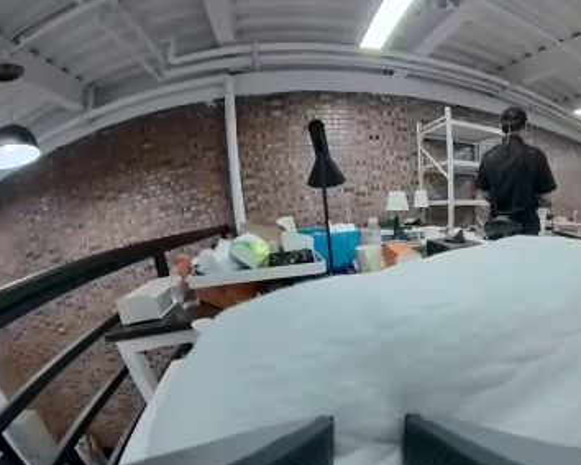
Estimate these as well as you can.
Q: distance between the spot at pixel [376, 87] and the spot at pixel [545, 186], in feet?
7.7
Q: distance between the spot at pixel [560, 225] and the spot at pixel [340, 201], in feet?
10.9
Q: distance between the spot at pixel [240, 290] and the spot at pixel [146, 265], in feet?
9.0
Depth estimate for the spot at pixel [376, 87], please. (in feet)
9.2
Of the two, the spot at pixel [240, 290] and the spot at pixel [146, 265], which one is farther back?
spot at pixel [146, 265]
